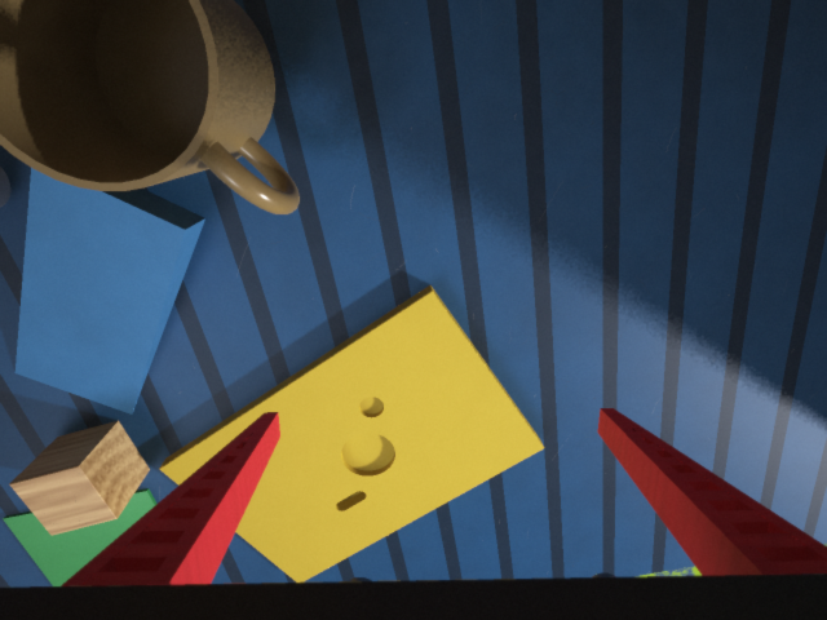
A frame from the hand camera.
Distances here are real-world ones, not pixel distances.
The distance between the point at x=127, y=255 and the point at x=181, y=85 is 8.9 centimeters.
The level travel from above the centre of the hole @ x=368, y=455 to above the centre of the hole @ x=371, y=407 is 3.9 centimeters.
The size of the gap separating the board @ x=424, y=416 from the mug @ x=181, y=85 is 8.8 centimeters.
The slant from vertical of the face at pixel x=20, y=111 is 0 degrees.
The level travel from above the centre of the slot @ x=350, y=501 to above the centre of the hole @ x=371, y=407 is 8.1 centimeters.
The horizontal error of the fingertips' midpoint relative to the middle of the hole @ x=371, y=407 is 8.6 centimeters.
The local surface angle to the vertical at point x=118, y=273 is 79 degrees.
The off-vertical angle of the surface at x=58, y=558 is 90 degrees.
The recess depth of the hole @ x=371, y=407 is 0.4 centimeters.
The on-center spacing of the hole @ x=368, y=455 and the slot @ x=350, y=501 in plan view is 4.3 centimeters.
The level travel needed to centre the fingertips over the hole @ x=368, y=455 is 12.4 centimeters.
